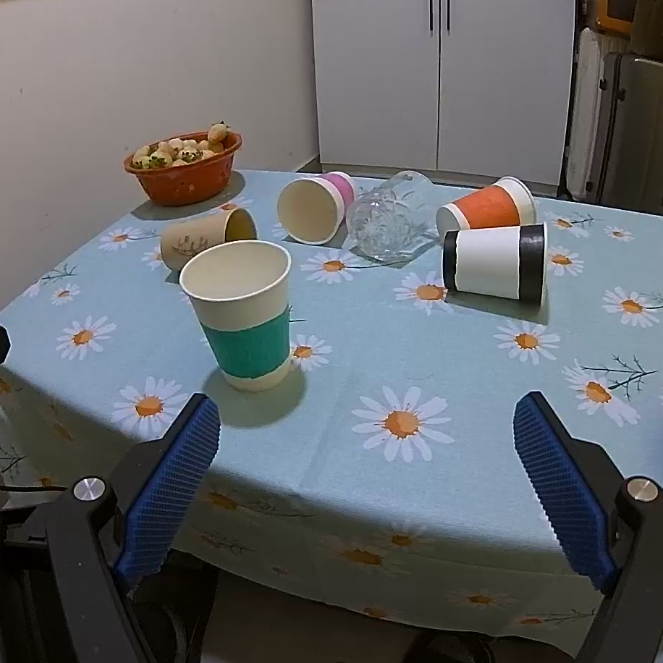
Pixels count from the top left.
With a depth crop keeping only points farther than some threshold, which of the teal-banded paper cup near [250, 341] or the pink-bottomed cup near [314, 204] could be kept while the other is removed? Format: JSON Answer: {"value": "the pink-bottomed cup"}
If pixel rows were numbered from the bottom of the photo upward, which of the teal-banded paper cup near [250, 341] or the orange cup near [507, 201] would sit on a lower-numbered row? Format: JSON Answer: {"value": "the teal-banded paper cup"}
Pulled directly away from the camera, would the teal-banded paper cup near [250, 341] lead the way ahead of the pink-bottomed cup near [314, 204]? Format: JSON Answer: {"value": "no"}
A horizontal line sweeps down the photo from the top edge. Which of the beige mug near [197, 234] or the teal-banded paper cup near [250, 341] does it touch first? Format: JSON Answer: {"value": "the beige mug"}
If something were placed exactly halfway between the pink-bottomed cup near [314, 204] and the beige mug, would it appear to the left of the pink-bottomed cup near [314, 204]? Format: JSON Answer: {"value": "yes"}
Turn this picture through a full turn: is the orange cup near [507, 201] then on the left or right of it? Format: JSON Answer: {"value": "right"}
